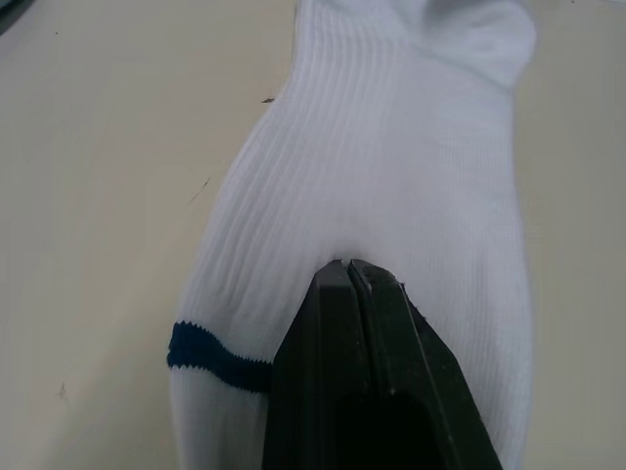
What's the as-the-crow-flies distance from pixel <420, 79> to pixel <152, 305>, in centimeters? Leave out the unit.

11.2

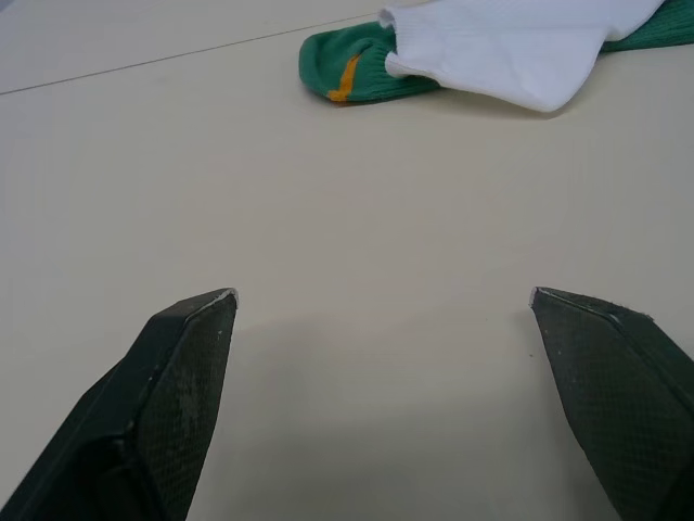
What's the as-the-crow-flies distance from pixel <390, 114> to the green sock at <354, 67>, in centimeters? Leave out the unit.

3.0

